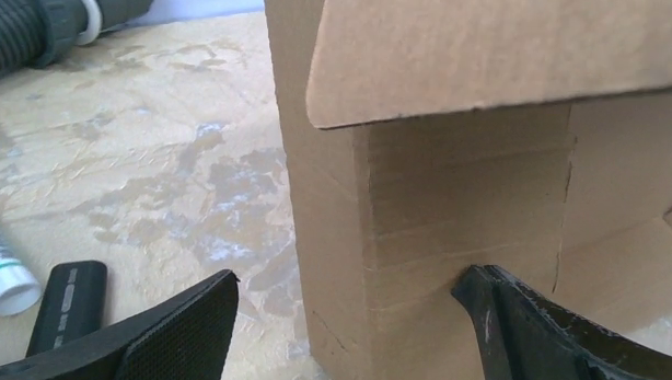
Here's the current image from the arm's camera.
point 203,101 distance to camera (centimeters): 34.8
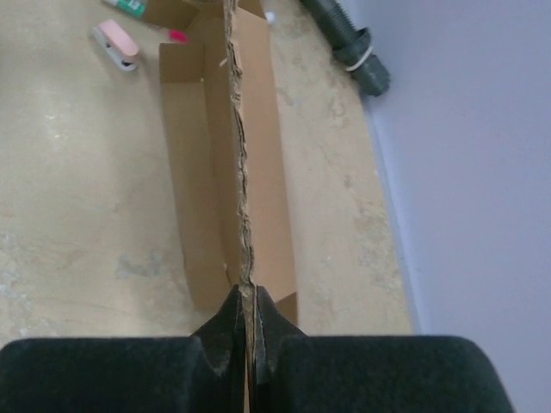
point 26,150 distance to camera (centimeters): 42.6
